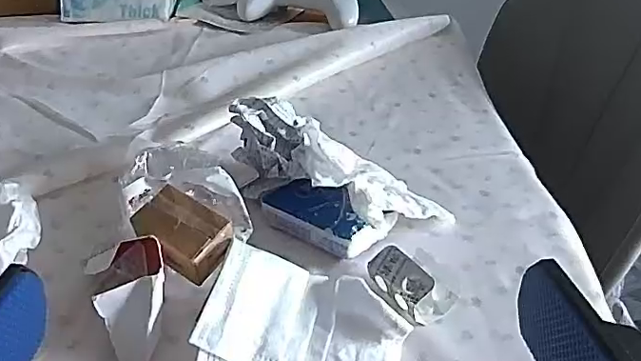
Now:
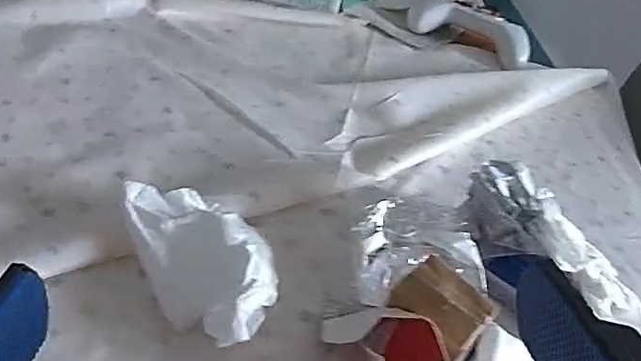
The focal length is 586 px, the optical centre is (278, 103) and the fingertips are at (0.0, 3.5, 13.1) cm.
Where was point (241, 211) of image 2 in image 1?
[31, 186]
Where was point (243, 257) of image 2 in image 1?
[10, 211]
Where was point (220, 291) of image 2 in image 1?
out of view
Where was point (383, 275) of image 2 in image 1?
[132, 212]
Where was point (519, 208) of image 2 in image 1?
[278, 138]
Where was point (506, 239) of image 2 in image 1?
[273, 170]
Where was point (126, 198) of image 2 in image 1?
out of view
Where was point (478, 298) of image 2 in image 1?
[212, 216]
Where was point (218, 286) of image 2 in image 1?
out of view
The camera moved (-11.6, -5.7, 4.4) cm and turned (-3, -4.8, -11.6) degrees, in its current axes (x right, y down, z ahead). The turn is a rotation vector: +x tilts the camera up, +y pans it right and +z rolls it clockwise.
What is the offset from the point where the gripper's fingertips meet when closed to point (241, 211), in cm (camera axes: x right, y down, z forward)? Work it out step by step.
Match in image 1: (31, 186)
Lens distortion: too large to triangulate
Depth by eye ≈ 34.3 cm
Right of the camera = (x - centre x) × depth / focal length = (241 - 278) × 34.3 / 586 = -2.2 cm
Down from the camera = (y - centre y) × depth / focal length = (211 - 103) × 34.3 / 586 = 6.3 cm
From the fingertips = (right, down, depth) - fingertips = (-2.2, 6.3, 34.3) - (0.0, 3.5, 13.1) = (-2.2, 2.8, 21.2) cm
Would closing now pinch that exact spot? no
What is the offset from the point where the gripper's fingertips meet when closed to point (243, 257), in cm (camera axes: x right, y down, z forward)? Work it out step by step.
Match in image 1: (10, 211)
Lens distortion: too large to triangulate
Depth by eye ≈ 27.0 cm
Right of the camera ≈ -1.6 cm
Down from the camera ≈ 7.3 cm
From the fingertips = (right, down, depth) - fingertips = (-1.6, 7.3, 27.0) - (0.0, 3.5, 13.1) = (-1.6, 3.8, 13.9) cm
Would closing now pinch that exact spot? no
